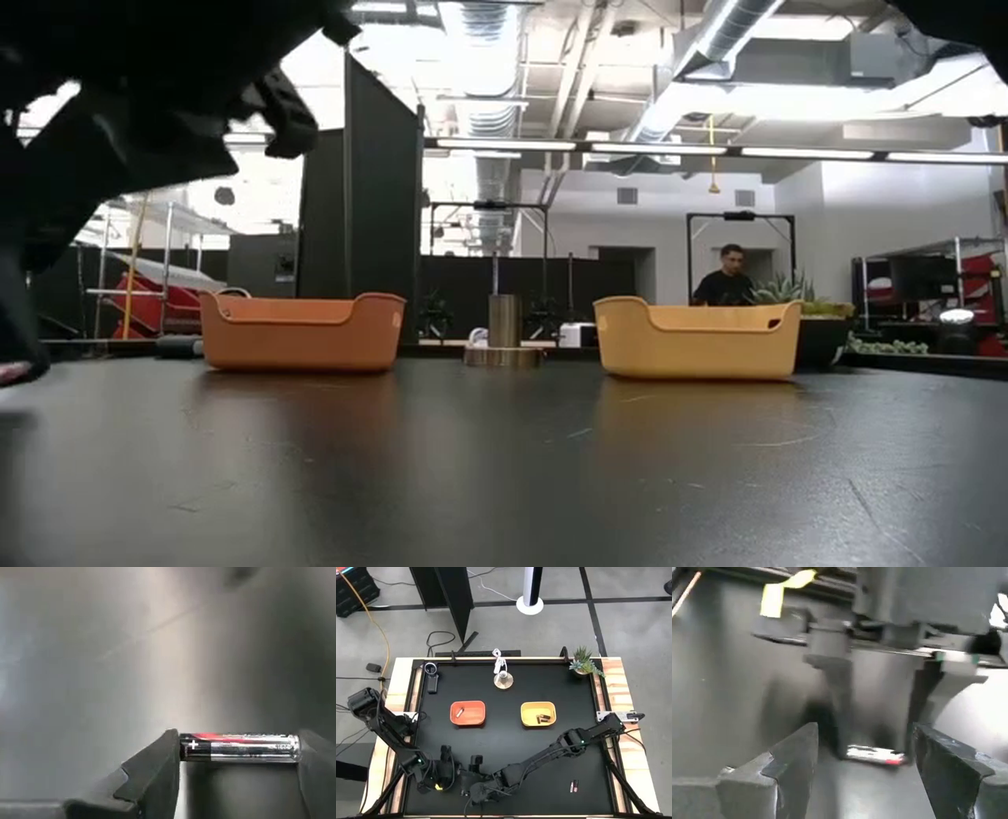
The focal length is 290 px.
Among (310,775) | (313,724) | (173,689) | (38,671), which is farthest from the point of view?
(38,671)

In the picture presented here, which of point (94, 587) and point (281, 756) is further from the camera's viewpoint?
point (94, 587)

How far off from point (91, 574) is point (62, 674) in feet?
0.243

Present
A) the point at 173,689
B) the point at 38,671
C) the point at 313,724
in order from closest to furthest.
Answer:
the point at 313,724 → the point at 173,689 → the point at 38,671

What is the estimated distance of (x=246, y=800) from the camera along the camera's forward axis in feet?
0.363

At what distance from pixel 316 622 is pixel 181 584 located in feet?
0.259

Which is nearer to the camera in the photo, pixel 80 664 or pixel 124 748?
pixel 124 748

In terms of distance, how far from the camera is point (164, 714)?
13.7cm

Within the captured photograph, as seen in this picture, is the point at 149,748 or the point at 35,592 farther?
the point at 35,592

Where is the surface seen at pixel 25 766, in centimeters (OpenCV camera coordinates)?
(-6.6, 3.5, 14.8)

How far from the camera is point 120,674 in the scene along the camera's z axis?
0.155 m

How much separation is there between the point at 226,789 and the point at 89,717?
0.245 feet

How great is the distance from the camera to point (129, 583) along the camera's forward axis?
0.602ft

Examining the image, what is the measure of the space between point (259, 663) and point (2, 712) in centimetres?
13.5

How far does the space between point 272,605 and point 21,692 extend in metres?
0.141

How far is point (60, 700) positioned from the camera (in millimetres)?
159

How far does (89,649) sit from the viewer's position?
0.555ft

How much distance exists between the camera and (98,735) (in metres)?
0.144

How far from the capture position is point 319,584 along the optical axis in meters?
0.144

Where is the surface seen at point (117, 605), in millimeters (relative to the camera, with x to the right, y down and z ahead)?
(-29, -51, 178)

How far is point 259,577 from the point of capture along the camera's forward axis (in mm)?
157

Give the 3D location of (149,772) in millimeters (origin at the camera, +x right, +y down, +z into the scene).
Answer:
(-4, 19, 73)

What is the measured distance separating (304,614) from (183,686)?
7.1cm
